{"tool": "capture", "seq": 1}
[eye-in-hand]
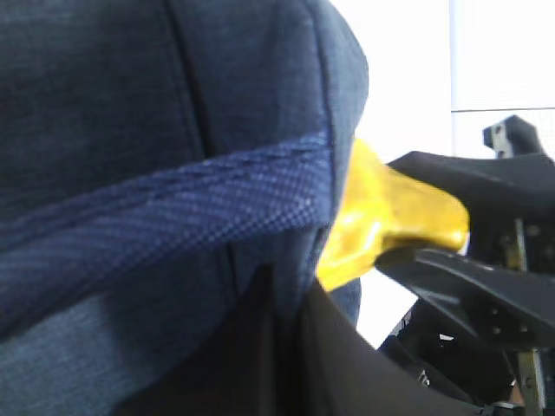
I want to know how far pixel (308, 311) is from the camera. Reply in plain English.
The depth of pixel (308, 311) is 9.3 centimeters.
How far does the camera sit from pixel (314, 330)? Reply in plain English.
Looking through the camera, pixel (314, 330) is about 8.5 centimeters away.
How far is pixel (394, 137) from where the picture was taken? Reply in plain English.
Pixel (394, 137) sits 56.1 centimeters from the camera.
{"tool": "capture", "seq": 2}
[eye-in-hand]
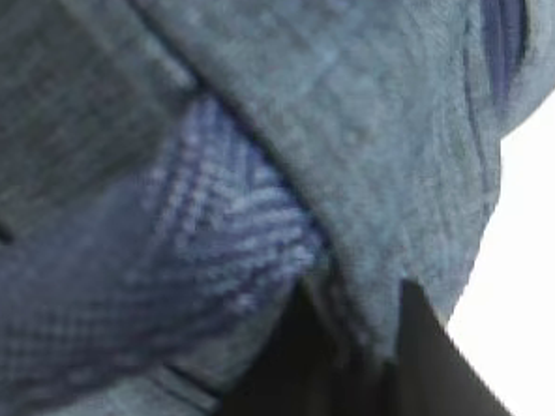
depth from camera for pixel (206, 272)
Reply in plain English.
The depth of pixel (206, 272) is 9.6 centimeters.
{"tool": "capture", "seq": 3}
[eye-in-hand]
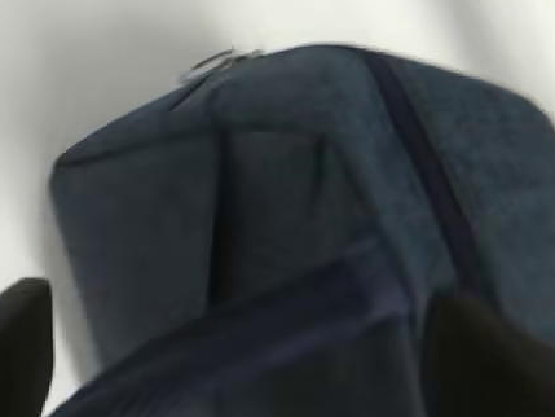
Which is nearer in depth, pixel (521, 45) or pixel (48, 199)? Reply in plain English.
In the comparison between pixel (521, 45) and pixel (48, 199), the closer to the camera is pixel (48, 199).
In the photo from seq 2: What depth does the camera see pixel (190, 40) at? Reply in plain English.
In camera coordinates, pixel (190, 40) has a depth of 9.9 centimeters.
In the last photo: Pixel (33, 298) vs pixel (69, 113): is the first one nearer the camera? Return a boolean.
true
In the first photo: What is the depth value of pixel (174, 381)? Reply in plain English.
The distance between the lens and pixel (174, 381) is 6.5 centimeters.
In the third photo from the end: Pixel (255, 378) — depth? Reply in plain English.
Relative to the camera, pixel (255, 378) sits at a depth of 6.6 centimeters.
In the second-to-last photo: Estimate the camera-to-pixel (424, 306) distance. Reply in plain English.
The distance between the lens and pixel (424, 306) is 11.3 centimeters.
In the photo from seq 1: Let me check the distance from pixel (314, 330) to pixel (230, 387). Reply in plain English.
The estimated distance from pixel (230, 387) to pixel (314, 330) is 2.5 centimeters.
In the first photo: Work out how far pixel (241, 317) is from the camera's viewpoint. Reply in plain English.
Pixel (241, 317) sits 8.8 centimeters from the camera.
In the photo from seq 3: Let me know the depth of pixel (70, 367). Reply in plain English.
Pixel (70, 367) lies at roughly 31.5 centimeters from the camera.
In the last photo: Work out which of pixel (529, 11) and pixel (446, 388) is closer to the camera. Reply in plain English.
Measured from the camera, the closer of pixel (529, 11) and pixel (446, 388) is pixel (446, 388).
